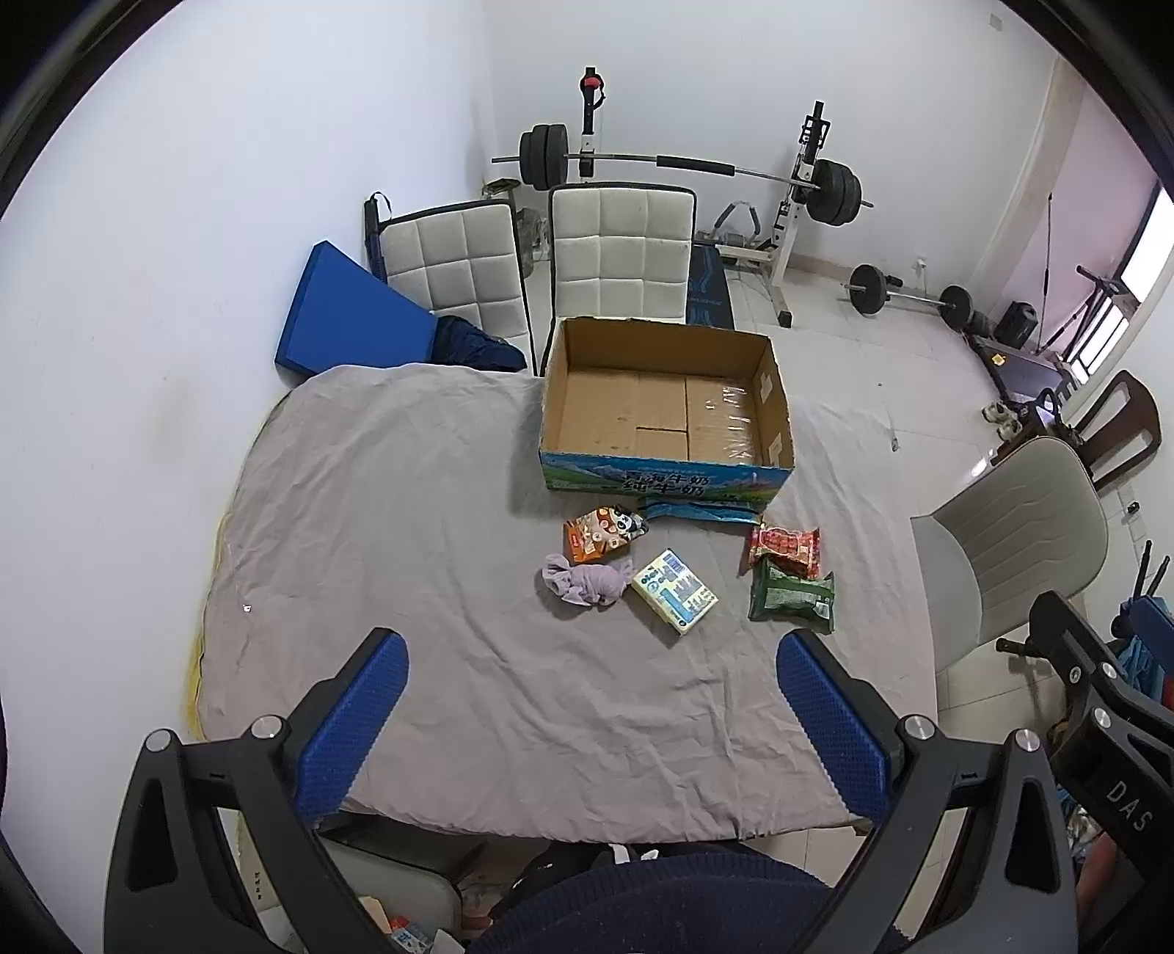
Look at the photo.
**If this photo were cut into a left photo and a right photo, which one, left or right, would the red packet at (785,547) mostly be missing from?**
Left.

**If the wrist camera were aimed at the green packet at (792,599), which way should it pan to aim at the orange snack packet at (602,533), right or left?**
Left.

**To get the green packet at (792,599) sliding toward the orange snack packet at (602,533), which side of it do I hit, right or left, camera view?**
Right.

